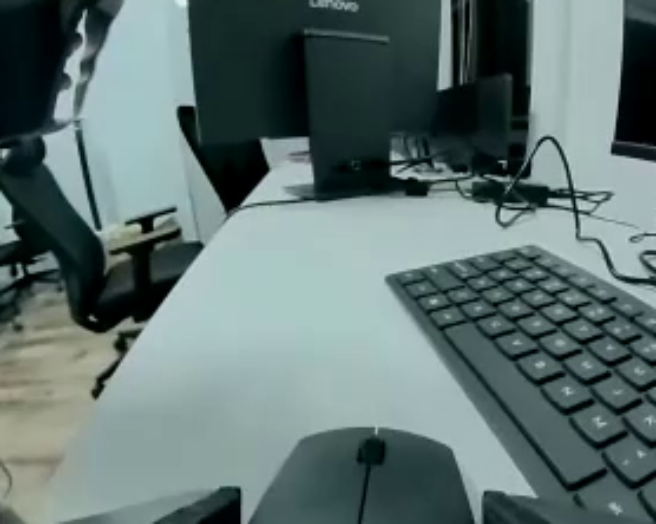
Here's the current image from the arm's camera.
- Who is nearer to the camera, the spot at (192, 185) or the spot at (487, 10)?
[1] the spot at (487, 10)
[2] the spot at (192, 185)
- [1] the spot at (487, 10)
- Who is nearer to the camera, the spot at (71, 459) or the spot at (123, 298)?
[1] the spot at (71, 459)
[2] the spot at (123, 298)
- [1] the spot at (71, 459)
- Who is nearer to the camera, the spot at (331, 522) or the spot at (130, 211)?
[1] the spot at (331, 522)
[2] the spot at (130, 211)
- [1] the spot at (331, 522)
- So how far away from us is the spot at (119, 112) in this picture?
[1] 5.9m
[2] 4.0m
[3] 2.8m
[4] 1.9m
- [3] 2.8m
- Based on this photo, what's the distance between the spot at (487, 10) and the spot at (119, 112)?
[1] 0.4m
[2] 2.8m
[3] 1.4m
[4] 0.7m
- [2] 2.8m
